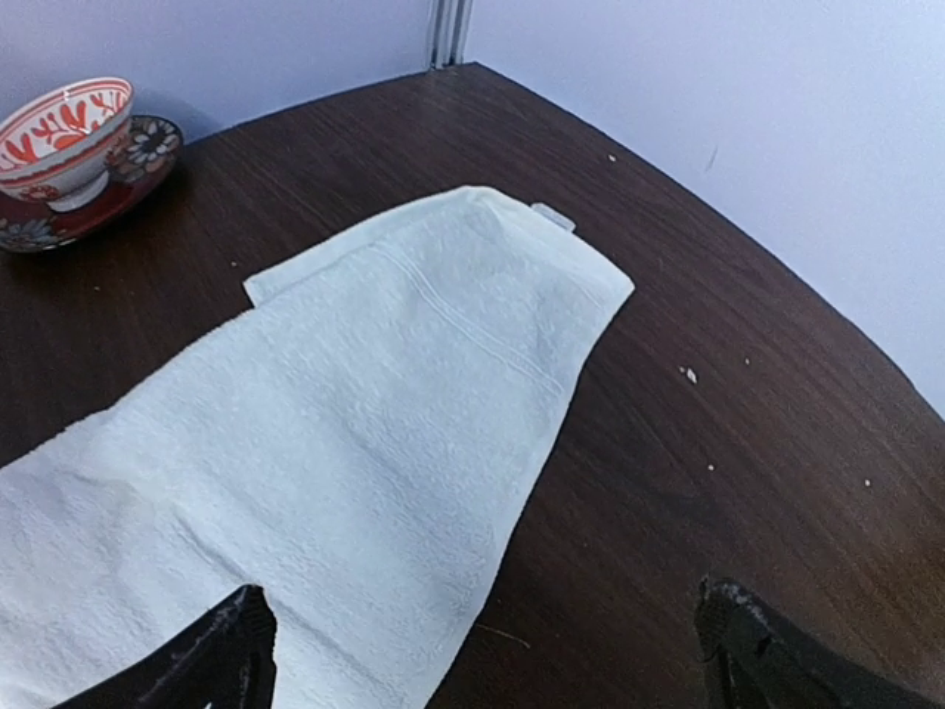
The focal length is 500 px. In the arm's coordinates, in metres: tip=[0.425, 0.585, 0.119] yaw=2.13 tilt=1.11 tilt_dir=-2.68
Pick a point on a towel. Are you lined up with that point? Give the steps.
Towel: pixel (340, 451)
Going straight down, the gripper lands at: (446, 655)
Error right in the image ≈ -0.046 m
Error up in the image ≈ 0.076 m
Image right, in the arm's axes = (cos(yaw), sin(yaw)) = (cos(2.13), sin(2.13)) = (-0.531, 0.848)
Image up, in the arm's axes = (-sin(yaw), cos(yaw)) = (-0.848, -0.531)
Move = error right × image right + error up × image up = -0.046 × (-0.531, 0.848) + 0.076 × (-0.848, -0.531) = (-0.040, -0.079) m
New position = tip + move = (0.425, 0.585) + (-0.040, -0.079) = (0.385, 0.506) m
Distance to move = √((-0.040)² + (-0.079)²) = 0.089 m
Lined up (within 0.02 m)? 0.089 ≥ 0.02, so no
